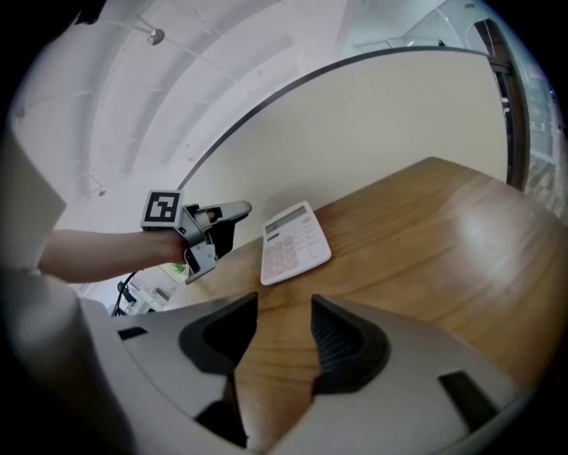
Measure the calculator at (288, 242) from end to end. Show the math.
Physical size ≈ 12.1 cm
Endpoints: (261, 255), (321, 228)
Size in pixels = √((321 - 261)² + (255 - 228)²) = 66 px
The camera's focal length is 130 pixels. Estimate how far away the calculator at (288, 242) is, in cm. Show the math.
Distance from the camera = focal length · physical size / size in pixels = 130 · 12.1 / 66 = 23.8 cm
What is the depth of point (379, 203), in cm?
20.4
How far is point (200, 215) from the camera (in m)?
0.20
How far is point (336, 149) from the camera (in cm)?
24.2
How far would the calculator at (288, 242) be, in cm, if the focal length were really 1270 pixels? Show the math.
Distance from the camera = focal length · physical size / size in pixels = 1270 · 12.1 / 66 = 232.8 cm
